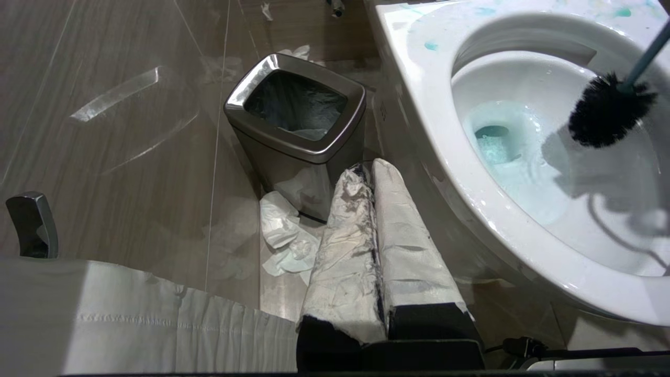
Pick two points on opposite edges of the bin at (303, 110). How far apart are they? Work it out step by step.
True size ≈ 28.8 cm
Endpoints: (262, 184), (328, 69)
Size in pixels = √((328 − 262)² + (184 − 69)²) = 133 px
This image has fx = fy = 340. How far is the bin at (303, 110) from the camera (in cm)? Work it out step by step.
Distance = focal length × true size / size in pixels = 340 × 28.8 / 133 = 73.6 cm
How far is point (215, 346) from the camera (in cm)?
25.0
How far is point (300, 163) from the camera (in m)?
0.587
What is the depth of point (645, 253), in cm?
41.8
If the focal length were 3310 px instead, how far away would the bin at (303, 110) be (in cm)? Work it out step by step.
Distance = focal length × true size / size in pixels = 3310 × 28.8 / 133 = 716.8 cm
